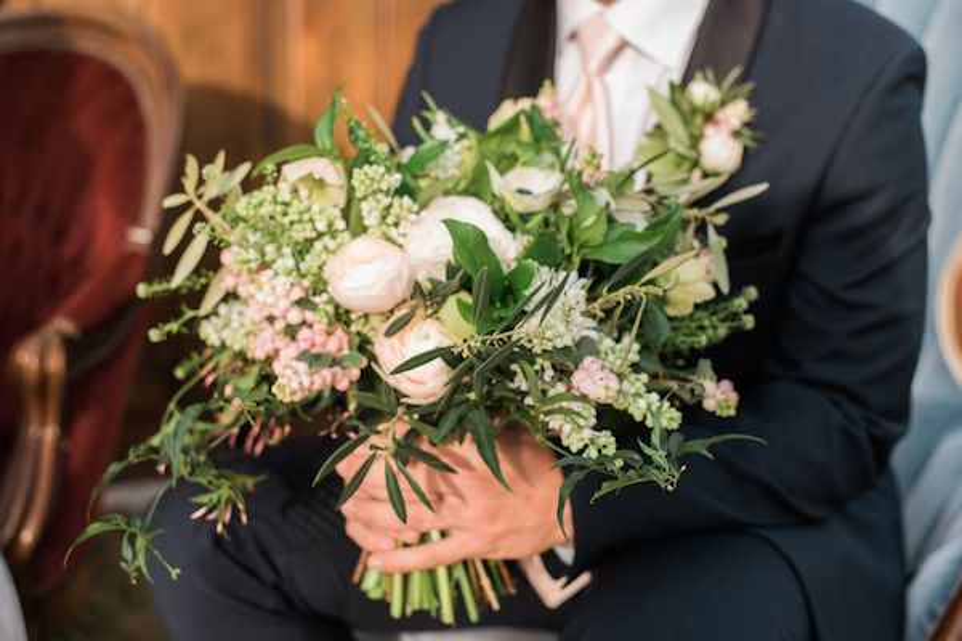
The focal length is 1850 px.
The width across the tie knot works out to 0.04 metres.
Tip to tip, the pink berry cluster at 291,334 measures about 0.11 metres.
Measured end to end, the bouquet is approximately 0.45 metres.
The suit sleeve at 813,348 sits 1.33 metres from the camera.
